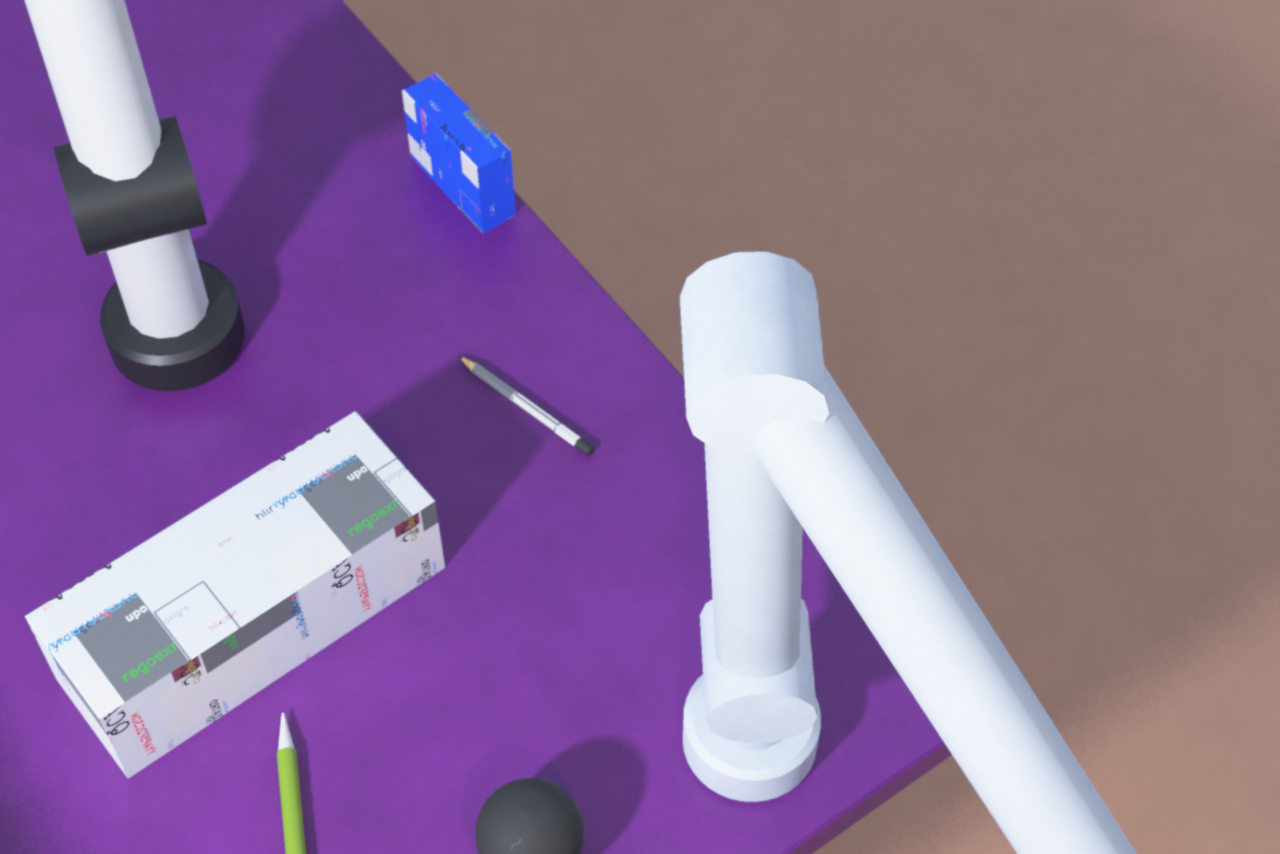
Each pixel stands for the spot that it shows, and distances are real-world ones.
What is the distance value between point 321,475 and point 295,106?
358mm

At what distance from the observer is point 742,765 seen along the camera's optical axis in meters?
1.080

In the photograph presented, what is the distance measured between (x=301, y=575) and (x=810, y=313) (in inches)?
15.54

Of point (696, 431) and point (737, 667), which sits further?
point (737, 667)

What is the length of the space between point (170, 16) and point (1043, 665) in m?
1.132

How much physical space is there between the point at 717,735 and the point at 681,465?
0.198 m

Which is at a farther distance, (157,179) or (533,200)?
(533,200)

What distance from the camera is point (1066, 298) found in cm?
237.4

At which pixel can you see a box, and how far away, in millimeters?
(459, 153), 1287 millimeters

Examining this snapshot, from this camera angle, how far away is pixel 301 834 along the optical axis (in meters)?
1.085

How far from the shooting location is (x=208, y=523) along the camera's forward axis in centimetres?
111.7

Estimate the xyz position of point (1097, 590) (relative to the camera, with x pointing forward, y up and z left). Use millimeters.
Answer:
(2155, -172, -481)

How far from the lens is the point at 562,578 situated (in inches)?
46.60

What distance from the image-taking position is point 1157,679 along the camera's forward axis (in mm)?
2097

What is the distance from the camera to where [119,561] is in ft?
3.621

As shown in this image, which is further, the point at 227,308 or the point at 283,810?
the point at 227,308

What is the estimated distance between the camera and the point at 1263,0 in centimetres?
265.0

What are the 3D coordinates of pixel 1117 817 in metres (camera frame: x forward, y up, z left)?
(2.011, -0.383, -0.468)
